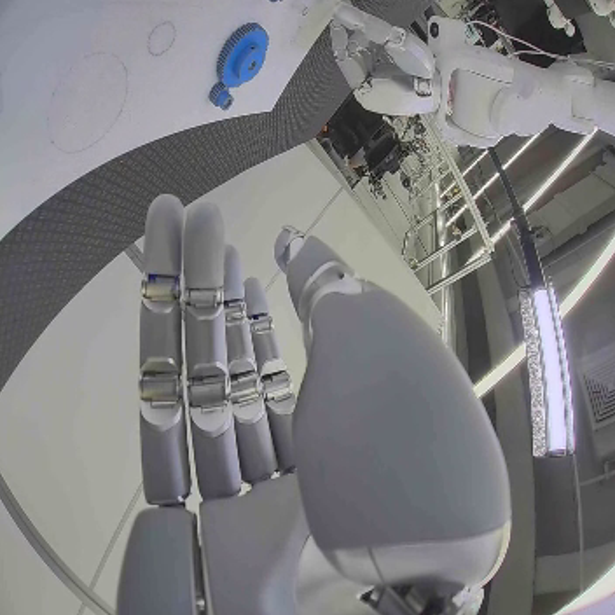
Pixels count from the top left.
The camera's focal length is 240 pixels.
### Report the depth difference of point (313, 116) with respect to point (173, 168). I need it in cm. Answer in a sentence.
From the viewpoint, point (313, 116) is farther than point (173, 168) by approximately 29.1 cm.

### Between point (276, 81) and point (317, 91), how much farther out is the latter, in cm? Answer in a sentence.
The depth gap between point (276, 81) and the farther point (317, 91) is 13.8 cm.

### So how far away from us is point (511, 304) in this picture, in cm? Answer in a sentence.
Point (511, 304) is at a depth of 183.8 cm.

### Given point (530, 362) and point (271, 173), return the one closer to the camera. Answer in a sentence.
From the camera's viewpoint, the closer of point (530, 362) and point (271, 173) is point (530, 362).

